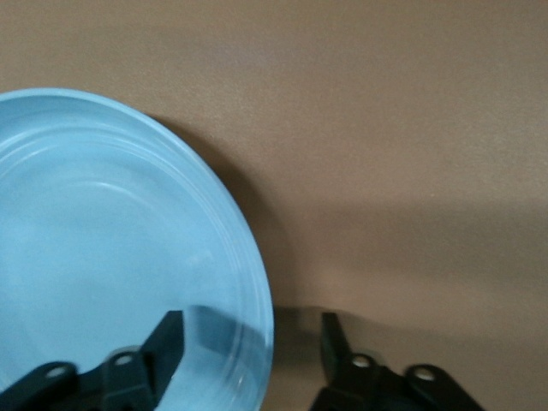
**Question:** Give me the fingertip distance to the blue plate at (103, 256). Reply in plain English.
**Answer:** Straight-line range from the fingertips to the blue plate at (103, 256): 8.2cm.

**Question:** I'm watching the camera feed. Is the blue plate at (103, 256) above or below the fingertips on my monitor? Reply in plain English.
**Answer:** The blue plate at (103, 256) appears above the fingertips in the image.

